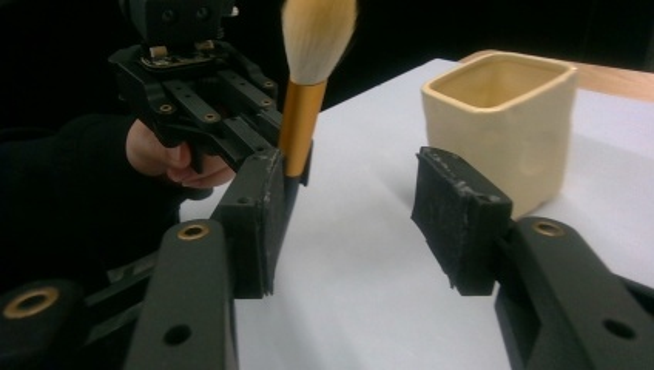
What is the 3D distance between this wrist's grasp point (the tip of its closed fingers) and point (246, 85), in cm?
11.2

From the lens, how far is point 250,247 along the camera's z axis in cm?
7.8

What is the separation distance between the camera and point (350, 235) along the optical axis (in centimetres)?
31.7

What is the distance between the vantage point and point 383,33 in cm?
94.3

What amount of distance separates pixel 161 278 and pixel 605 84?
54.2cm

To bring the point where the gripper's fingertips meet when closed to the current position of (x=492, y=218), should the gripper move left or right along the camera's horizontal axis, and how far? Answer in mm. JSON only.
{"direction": "right", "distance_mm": 29}

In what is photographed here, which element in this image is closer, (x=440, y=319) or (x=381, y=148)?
(x=440, y=319)

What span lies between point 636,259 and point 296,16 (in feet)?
0.871

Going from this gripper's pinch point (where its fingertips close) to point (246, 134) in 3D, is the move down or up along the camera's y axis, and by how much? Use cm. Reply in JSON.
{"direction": "up", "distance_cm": 2.9}

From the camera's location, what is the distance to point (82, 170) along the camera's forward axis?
269 mm

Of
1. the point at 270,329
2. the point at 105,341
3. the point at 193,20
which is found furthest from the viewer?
the point at 270,329

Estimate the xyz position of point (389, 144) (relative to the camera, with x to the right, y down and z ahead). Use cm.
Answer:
(7.9, -5.1, 42.2)

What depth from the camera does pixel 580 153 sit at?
312 mm

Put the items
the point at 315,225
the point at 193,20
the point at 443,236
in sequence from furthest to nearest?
the point at 315,225
the point at 193,20
the point at 443,236

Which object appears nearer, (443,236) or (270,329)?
(443,236)

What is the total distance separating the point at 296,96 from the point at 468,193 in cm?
7.0

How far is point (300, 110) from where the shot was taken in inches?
4.88

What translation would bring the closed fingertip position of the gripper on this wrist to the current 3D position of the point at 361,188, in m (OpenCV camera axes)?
(0.030, -0.002, 0.255)

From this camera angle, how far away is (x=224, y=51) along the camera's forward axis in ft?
0.666

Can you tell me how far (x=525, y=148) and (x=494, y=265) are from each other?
0.591ft

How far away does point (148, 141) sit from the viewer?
0.782 feet

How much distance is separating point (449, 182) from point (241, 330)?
0.238 metres

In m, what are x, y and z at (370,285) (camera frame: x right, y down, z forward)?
(0.035, 0.080, 0.265)

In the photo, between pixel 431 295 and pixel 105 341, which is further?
pixel 431 295

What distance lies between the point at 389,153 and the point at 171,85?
0.914ft

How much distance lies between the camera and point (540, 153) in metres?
0.234

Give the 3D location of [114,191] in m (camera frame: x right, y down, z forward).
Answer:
(-0.176, 0.006, 0.277)
